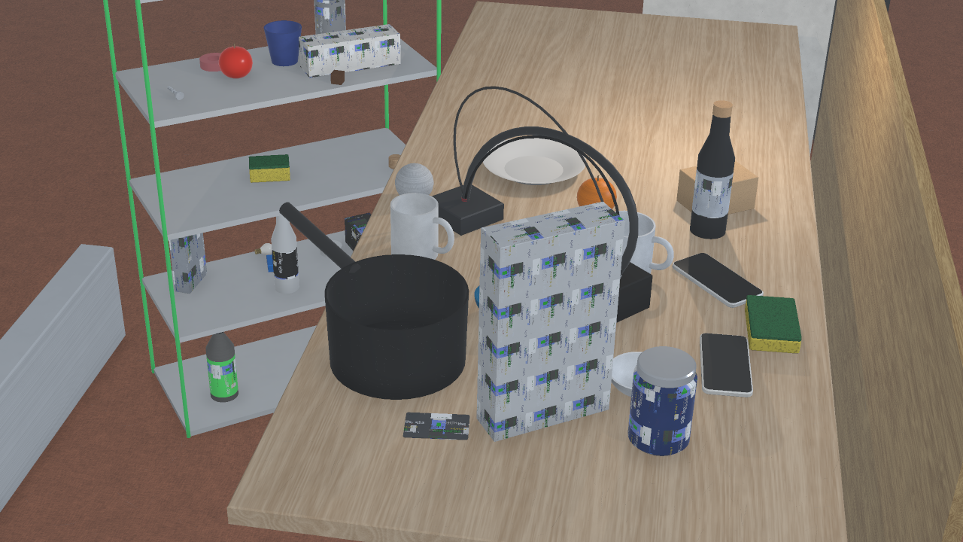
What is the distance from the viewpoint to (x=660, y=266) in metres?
2.11

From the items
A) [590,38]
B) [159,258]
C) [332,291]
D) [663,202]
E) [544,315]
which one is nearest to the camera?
[544,315]

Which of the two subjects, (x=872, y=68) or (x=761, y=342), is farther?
(x=872, y=68)

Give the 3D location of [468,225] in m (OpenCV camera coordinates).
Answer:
(-0.022, -0.075, 2.228)

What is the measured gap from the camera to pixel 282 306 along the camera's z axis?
3.22m

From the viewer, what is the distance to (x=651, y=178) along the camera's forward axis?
2421 mm

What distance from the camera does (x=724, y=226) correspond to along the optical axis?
223.8cm

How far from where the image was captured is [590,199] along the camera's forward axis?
2.26 m

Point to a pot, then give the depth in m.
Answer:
[391, 306], 1.987 m

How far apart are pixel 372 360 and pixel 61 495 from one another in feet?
5.03

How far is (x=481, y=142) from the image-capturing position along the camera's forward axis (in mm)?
2534

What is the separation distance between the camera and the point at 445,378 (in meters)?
1.86

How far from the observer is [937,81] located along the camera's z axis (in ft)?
17.09

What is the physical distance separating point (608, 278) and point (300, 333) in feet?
6.60

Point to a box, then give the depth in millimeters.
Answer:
(548,318), 1700 millimeters

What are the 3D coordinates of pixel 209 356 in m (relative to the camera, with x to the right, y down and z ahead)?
(-0.664, 0.208, 3.277)

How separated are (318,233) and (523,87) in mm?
916

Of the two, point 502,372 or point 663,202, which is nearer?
point 502,372

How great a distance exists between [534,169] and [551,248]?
802 millimetres
